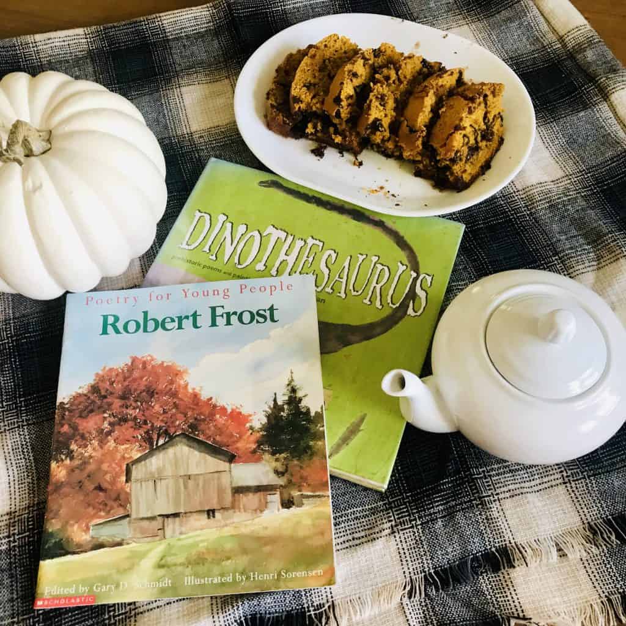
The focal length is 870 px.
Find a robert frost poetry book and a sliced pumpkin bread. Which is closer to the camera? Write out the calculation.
Robert frost poetry book: at (187, 446), depth ≈ 69.9 cm
Sliced pumpkin bread: at (467, 134), depth ≈ 77.5 cm
Comparison: 69.9 < 77.5
Closer: robert frost poetry book
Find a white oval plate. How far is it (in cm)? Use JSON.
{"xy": [377, 165], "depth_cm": 82.5}
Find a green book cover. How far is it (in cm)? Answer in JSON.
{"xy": [349, 289], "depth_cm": 76.9}
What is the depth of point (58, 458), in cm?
70.0
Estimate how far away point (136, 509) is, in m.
0.68
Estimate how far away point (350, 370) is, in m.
0.73
